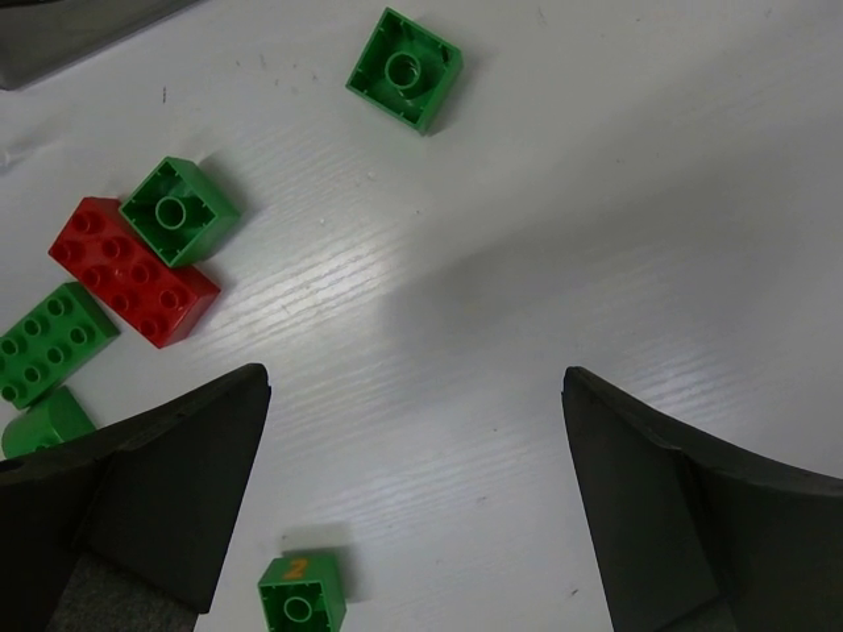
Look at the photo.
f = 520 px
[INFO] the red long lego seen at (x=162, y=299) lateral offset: 10.7 centimetres to the left
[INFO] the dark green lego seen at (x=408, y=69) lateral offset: 0.4 centimetres to the left
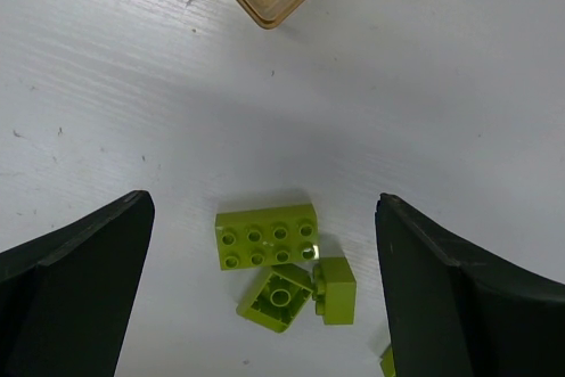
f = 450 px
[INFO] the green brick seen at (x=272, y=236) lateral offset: 0.5 centimetres to the right
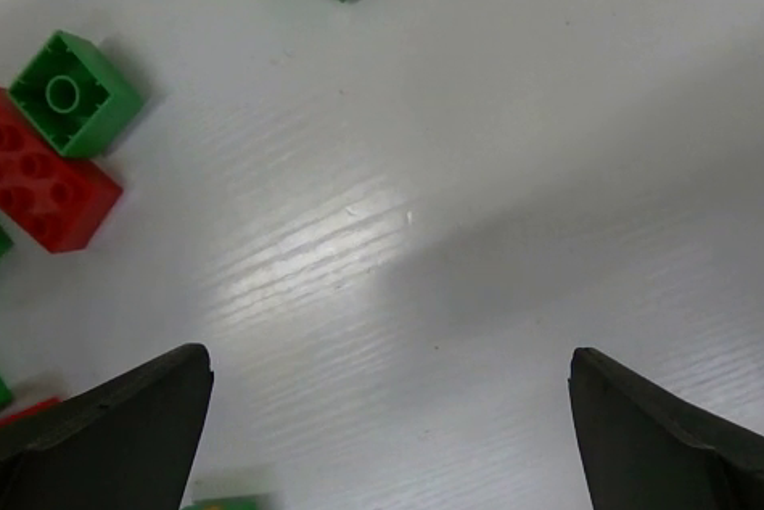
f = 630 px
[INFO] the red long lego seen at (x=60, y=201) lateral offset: 12.6 centimetres to the left
